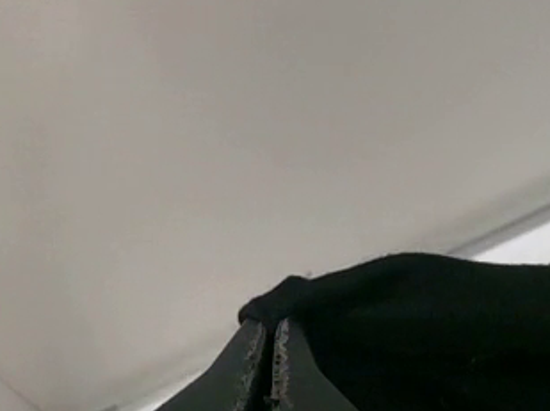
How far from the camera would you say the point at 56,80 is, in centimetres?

Roughly 55.8 cm.

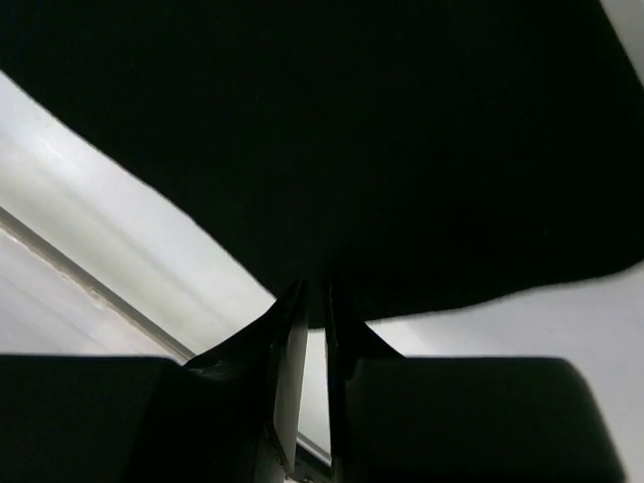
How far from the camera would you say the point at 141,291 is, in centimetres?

Roughly 28.7 cm.

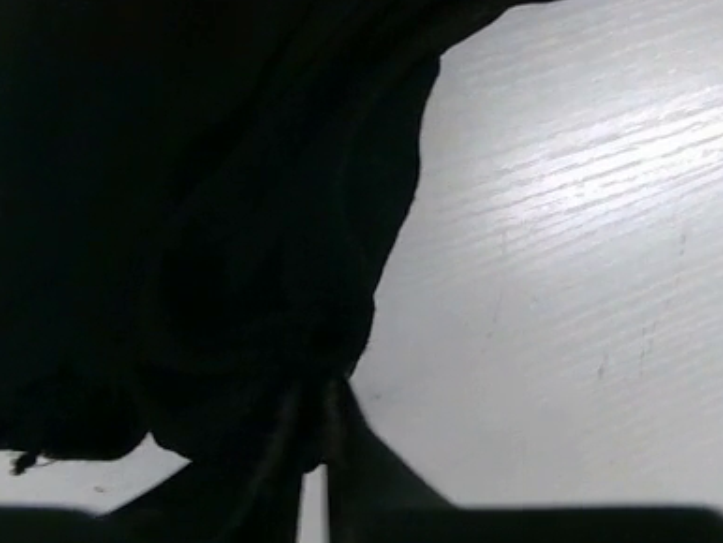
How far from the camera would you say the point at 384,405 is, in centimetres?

Roughly 19.8 cm.

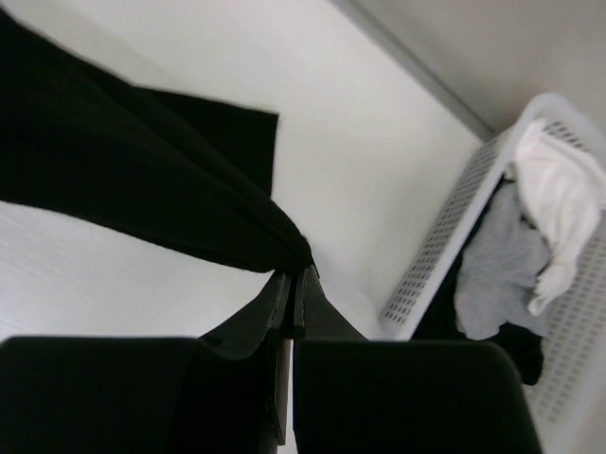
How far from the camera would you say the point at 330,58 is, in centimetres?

Roughly 42.5 cm.

